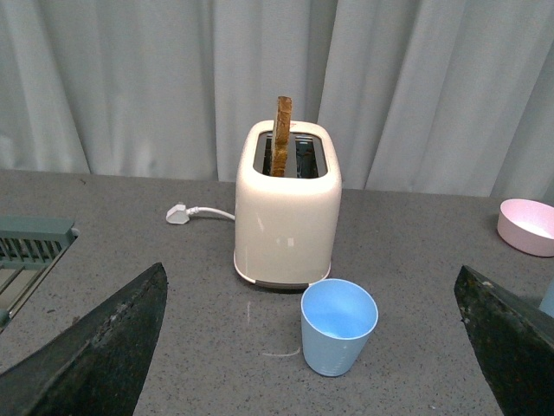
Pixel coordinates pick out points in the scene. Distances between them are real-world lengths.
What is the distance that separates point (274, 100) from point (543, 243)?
50.2 centimetres

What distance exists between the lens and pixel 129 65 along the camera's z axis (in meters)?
0.61

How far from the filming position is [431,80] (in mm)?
579

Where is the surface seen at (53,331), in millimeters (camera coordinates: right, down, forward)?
(-263, 139, 403)

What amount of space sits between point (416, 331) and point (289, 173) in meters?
0.25

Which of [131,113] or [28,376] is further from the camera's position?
[131,113]

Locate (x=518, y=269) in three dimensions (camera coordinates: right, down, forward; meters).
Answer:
(0.381, 0.088, 0.541)

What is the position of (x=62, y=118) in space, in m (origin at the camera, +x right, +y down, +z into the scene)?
(-0.405, -0.180, 0.649)

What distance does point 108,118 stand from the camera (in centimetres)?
66.8

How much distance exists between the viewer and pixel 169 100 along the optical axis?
0.63 m

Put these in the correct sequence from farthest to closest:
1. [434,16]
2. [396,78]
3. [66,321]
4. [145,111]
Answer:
[145,111], [396,78], [434,16], [66,321]

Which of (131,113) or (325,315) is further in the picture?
(131,113)

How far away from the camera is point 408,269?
0.53 m

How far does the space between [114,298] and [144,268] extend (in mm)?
445

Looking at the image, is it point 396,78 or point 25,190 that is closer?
point 396,78

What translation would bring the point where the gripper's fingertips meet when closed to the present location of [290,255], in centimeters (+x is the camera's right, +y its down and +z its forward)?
(0.7, 3.4, 32.7)

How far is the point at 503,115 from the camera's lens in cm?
62.4

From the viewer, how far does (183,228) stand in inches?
22.74

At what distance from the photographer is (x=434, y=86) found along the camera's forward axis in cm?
58.4

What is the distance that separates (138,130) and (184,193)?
15.6 cm

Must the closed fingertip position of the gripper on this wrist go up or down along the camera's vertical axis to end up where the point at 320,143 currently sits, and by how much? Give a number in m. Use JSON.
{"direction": "up", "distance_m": 0.117}

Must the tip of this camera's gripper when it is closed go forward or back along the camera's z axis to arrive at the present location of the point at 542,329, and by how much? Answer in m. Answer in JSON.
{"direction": "back", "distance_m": 0.030}

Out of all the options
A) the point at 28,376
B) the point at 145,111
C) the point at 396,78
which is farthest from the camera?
the point at 145,111

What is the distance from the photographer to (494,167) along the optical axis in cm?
68.6

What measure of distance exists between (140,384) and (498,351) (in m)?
0.09

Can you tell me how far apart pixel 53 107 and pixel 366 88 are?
0.57 metres

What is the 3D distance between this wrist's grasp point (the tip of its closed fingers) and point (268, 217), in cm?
30.1
